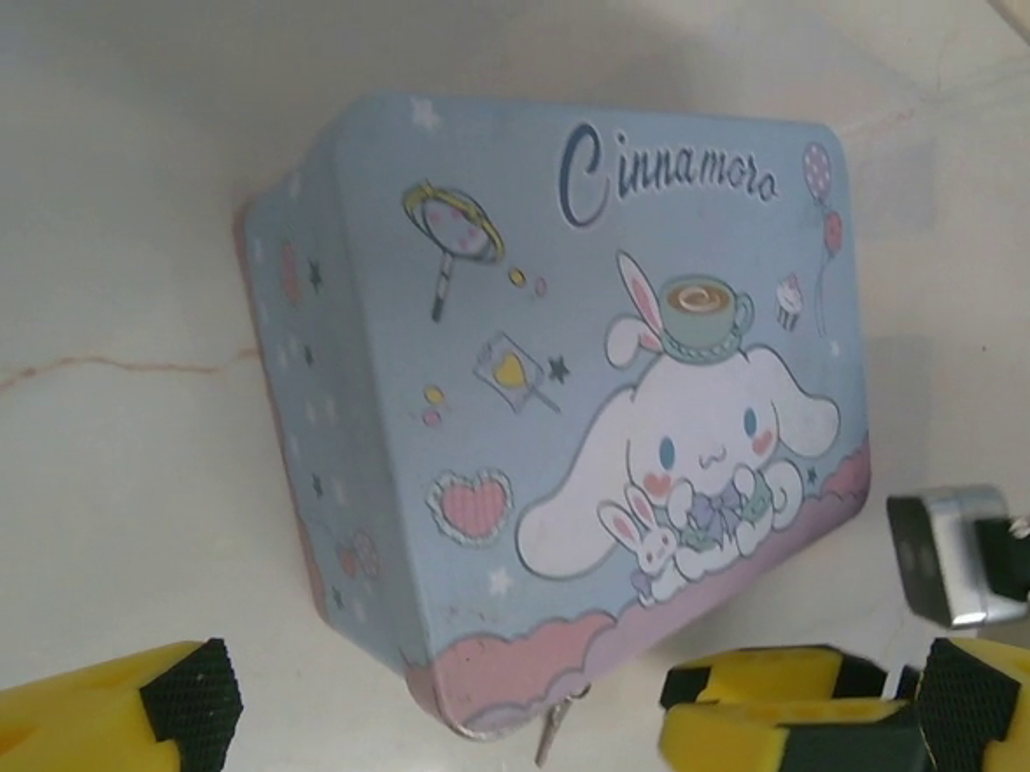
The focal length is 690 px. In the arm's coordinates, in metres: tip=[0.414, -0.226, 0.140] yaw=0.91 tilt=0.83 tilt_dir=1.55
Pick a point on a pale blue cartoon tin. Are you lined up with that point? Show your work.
Pale blue cartoon tin: at (561, 350)
Where the gripper would land if lowered straight down: (402, 606)
Gap right in the picture ≈ 0.033 m
Gap up in the picture ≈ 0.049 m
Picture right, in the arm's axes = (cos(yaw), sin(yaw)) = (cos(0.91), sin(0.91)) = (0.614, 0.790)
Picture up, in the arm's axes = (-sin(yaw), cos(yaw)) = (-0.790, 0.614)
Move = gap right * picture right + gap up * picture up = 0.033 * (0.614, 0.790) + 0.049 * (-0.790, 0.614) = (-0.018, 0.056) m
Target = tip + move = (0.414, -0.226) + (-0.018, 0.056) = (0.396, -0.170) m
Distance to move = sqrt((-0.018)^2 + 0.056^2) = 0.059 m
Lined up (within 0.02 m)? 0.059 >= 0.02, so no
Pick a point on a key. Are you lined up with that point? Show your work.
Key: at (552, 732)
Where the gripper would land if lowered straight down: (402, 606)
Gap right in the picture ≈ 0.093 m
Gap up in the picture ≈ -0.076 m
Picture right, in the arm's axes = (cos(yaw), sin(yaw)) = (cos(0.91), sin(0.91)) = (0.614, 0.790)
Picture up, in the arm's axes = (-sin(yaw), cos(yaw)) = (-0.790, 0.614)
Move = gap right * picture right + gap up * picture up = 0.093 * (0.614, 0.790) + (-0.076) * (-0.790, 0.614) = (0.117, 0.027) m
Target = tip + move = (0.414, -0.226) + (0.117, 0.027) = (0.531, -0.199) m
Distance to move = sqrt(0.117^2 + 0.027^2) = 0.120 m
Lined up (within 0.02 m)? 0.120 >= 0.02, so no
